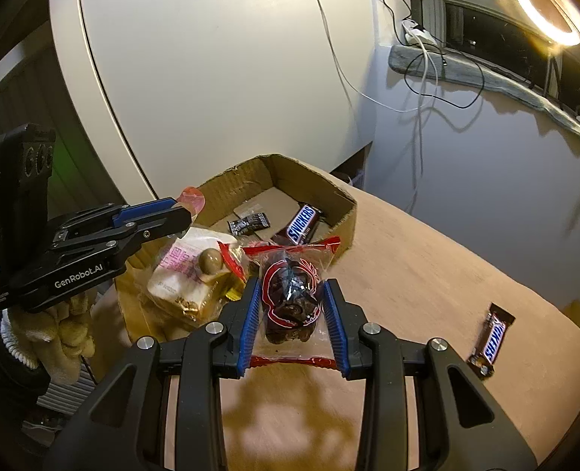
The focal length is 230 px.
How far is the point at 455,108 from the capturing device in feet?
1.30

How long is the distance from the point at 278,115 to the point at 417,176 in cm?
48.3

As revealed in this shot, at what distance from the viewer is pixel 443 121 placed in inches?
17.51

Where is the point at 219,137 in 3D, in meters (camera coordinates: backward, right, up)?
(-0.314, -0.107, 0.148)

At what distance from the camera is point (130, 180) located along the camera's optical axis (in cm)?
23.9

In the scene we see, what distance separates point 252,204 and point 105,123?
0.23 metres

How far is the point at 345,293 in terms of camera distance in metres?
0.23

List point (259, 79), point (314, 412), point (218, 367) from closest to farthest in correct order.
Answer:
point (218, 367) → point (314, 412) → point (259, 79)

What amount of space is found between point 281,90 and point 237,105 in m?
0.09

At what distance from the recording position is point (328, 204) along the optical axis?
26.6cm

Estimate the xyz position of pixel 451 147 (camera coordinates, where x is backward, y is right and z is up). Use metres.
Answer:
(-0.469, 0.433, 0.229)

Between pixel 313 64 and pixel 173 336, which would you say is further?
pixel 313 64

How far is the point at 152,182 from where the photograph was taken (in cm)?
27.0

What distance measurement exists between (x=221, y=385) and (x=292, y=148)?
420 mm

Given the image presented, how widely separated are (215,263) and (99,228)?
117 millimetres

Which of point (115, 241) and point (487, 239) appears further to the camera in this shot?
point (487, 239)

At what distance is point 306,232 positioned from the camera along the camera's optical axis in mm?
251

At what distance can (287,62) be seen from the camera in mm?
314

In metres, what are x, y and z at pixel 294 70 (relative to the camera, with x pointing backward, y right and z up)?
(-0.333, 0.008, 0.291)

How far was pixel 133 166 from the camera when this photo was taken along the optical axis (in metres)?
0.23

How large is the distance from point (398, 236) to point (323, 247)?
0.18 meters

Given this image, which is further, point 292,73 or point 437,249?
point 292,73

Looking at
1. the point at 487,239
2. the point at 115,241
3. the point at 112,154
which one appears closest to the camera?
the point at 115,241
